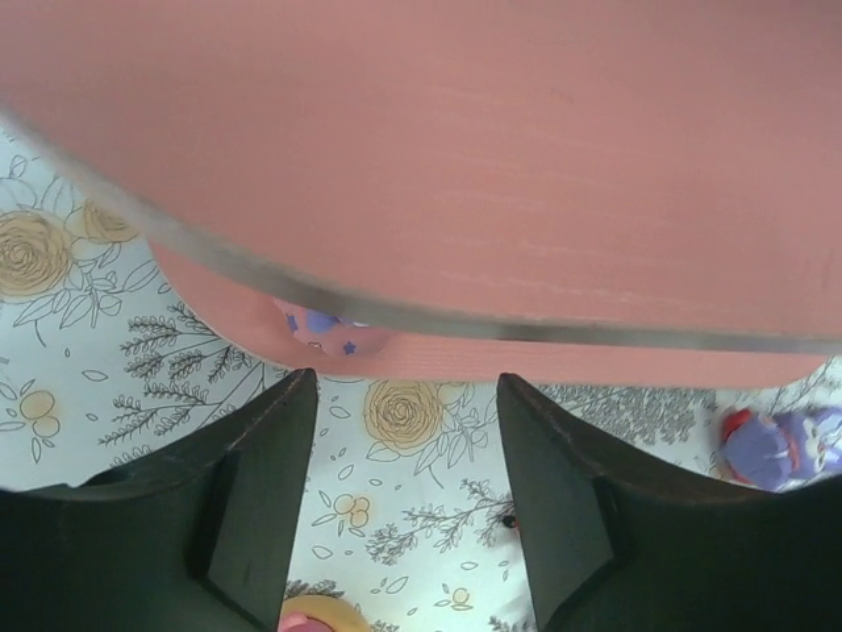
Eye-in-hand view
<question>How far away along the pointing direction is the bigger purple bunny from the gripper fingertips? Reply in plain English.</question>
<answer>Close to 37 mm.</answer>
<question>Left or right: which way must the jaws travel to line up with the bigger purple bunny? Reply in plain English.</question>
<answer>Right, no doubt.</answer>
